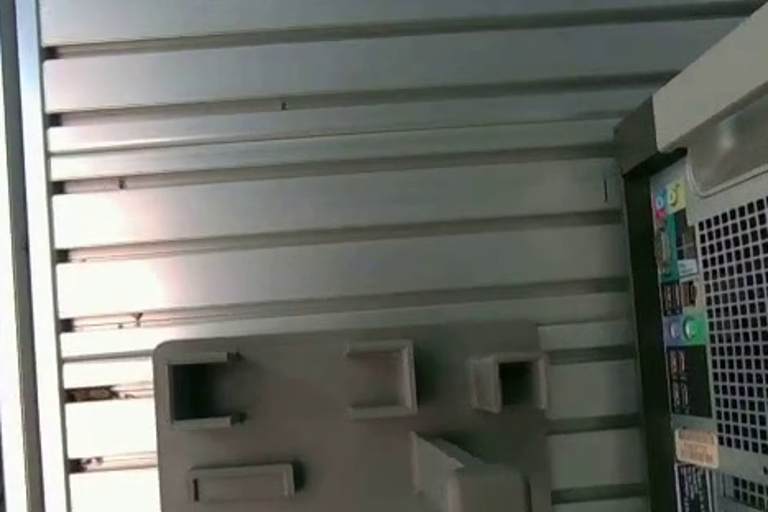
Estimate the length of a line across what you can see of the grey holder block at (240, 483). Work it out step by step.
Real size ≈ 5.6 cm
Edges: (190, 486), (293, 480)
Size in the image = √((293 - 190)² + (486 - 480)²) = 103 px
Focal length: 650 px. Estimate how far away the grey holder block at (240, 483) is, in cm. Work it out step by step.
Depth = focal length · real size / size in the image = 650 · 5.6 / 103 = 35.3 cm
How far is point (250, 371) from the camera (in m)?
0.364
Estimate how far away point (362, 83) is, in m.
0.378
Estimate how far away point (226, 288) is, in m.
0.372
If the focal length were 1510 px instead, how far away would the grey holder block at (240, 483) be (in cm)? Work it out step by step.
Depth = focal length · real size / size in the image = 1510 · 5.6 / 103 = 82.1 cm
